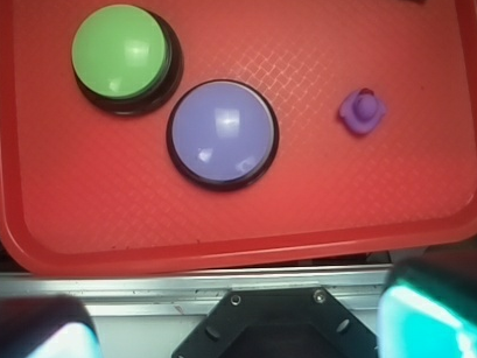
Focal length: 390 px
Query: Tell me if the purple button at [222, 133] would slide into a 40 mm opening without touching the sides.
Result: no
Query: What's the camera's distance to the purple duck? Roughly is fine.
Result: 290 mm
Query: Find the distance between the red tray and the camera. Roughly is fine.
Result: 308 mm
Query: what is distance of the purple button at [222, 133] to the camera
Roughly is fine.
Result: 283 mm
Query: What's the distance from my viewpoint to the green button at [124, 54]? Roughly is fine.
Result: 282 mm
